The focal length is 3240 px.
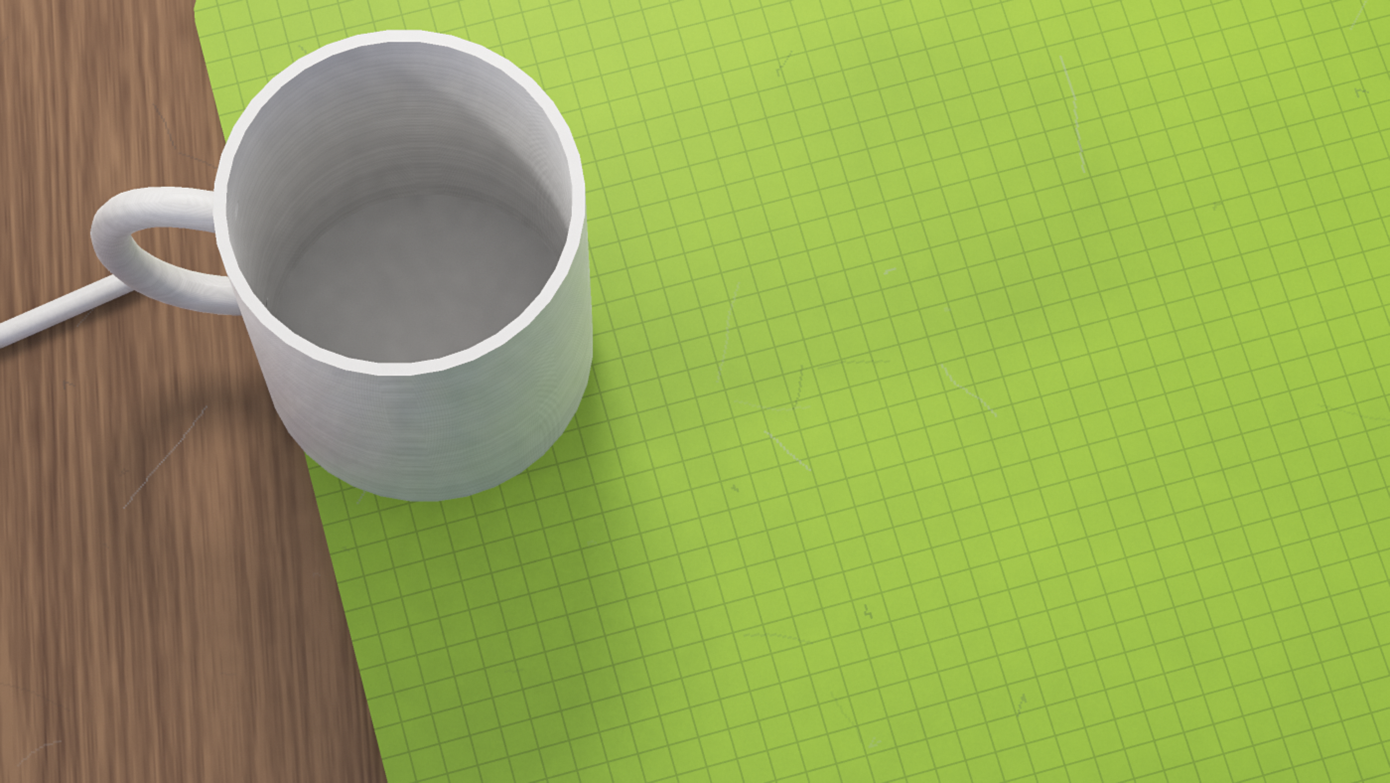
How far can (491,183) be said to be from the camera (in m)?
0.858

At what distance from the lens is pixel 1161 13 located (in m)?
0.899

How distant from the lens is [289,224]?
844 millimetres

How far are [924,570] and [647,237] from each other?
0.118m

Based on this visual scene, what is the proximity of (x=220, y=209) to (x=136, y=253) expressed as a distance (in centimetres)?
6.0

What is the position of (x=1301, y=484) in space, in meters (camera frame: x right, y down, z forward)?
(0.160, 0.025, 0.856)

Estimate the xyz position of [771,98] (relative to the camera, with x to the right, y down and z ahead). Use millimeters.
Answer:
(21, -80, 890)

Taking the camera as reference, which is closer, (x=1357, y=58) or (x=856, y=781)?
(x=856, y=781)

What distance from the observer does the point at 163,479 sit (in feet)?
2.806

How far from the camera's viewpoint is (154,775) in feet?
2.724

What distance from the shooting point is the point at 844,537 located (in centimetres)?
85.0

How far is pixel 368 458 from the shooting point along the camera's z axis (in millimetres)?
821

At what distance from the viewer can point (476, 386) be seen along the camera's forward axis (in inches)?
30.46

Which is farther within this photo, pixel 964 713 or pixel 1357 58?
pixel 1357 58

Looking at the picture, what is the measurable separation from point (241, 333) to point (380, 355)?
0.129 feet

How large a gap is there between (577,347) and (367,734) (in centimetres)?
11.4
